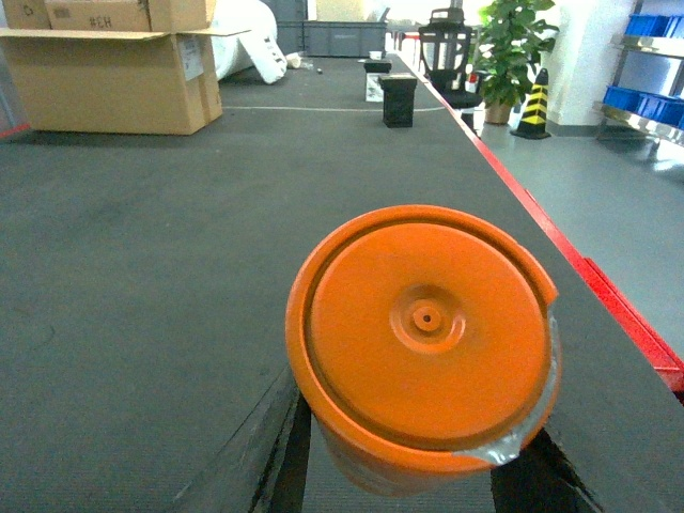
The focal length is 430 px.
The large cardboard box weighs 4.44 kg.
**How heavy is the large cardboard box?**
4.44 kg

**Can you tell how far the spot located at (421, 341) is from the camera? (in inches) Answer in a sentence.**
The depth is 2.7 inches.

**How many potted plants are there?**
One

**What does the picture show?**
A round orange object is held up close to the camera above a dark grey surface, with cardboard boxes, a potted plant and shelves of blue bins in the background.

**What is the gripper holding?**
It is holding a round orange object with a small raised ring at its centre.

